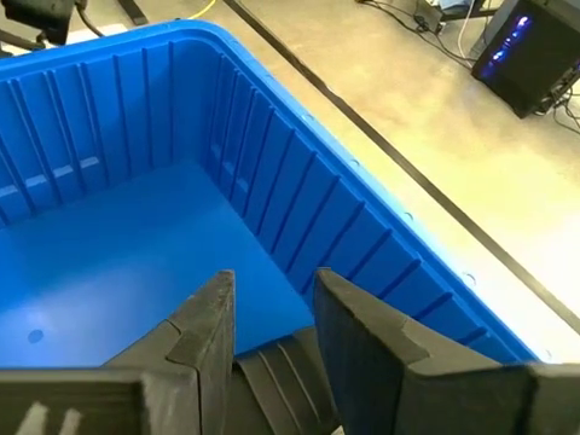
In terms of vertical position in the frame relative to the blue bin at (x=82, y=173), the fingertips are further down.
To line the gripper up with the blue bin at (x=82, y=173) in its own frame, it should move 206 mm to the left and 61 mm down.
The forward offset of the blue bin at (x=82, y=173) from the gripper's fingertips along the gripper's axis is 370 mm.
